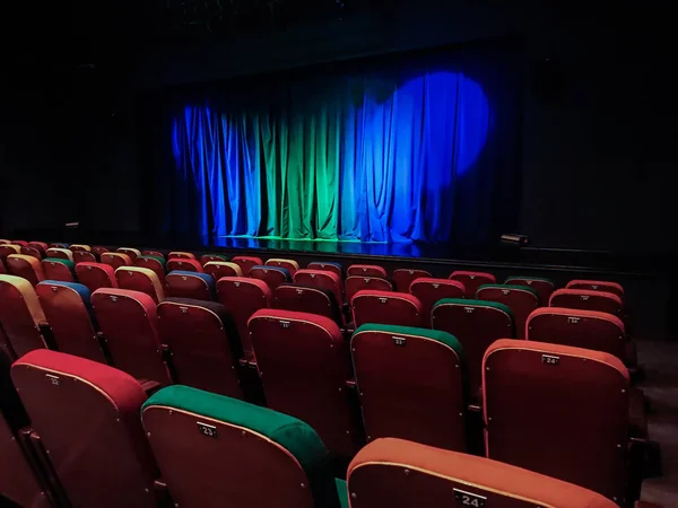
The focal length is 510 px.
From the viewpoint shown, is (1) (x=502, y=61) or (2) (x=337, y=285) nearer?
(2) (x=337, y=285)

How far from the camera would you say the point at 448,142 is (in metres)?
8.37

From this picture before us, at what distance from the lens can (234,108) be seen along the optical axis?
406 inches

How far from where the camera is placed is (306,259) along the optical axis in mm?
7020

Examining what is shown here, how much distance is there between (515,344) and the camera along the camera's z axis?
160 centimetres

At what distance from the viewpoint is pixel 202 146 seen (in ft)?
35.3

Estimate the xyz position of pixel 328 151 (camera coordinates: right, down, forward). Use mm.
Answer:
(-206, -1966, 9758)

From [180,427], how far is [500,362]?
1021 millimetres

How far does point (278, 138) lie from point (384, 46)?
3.33m

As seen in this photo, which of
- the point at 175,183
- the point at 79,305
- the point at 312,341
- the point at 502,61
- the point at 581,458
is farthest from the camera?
the point at 175,183

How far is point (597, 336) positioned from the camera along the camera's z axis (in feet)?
7.39

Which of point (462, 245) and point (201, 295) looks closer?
point (201, 295)

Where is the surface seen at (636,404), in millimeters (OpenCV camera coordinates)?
(1187, 601, 2023)

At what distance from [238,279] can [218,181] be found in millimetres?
8021

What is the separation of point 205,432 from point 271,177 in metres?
9.59

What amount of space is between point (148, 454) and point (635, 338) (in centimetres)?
516

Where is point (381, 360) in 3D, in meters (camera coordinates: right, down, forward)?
(0.15, 0.39, 1.86)

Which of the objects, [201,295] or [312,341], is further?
[201,295]

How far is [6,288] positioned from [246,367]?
158 centimetres

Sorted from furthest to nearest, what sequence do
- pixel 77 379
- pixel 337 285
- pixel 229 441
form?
pixel 337 285 → pixel 77 379 → pixel 229 441

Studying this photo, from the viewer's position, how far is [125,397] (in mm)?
1243

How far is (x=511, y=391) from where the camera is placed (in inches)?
65.6

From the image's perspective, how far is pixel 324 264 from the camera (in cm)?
479
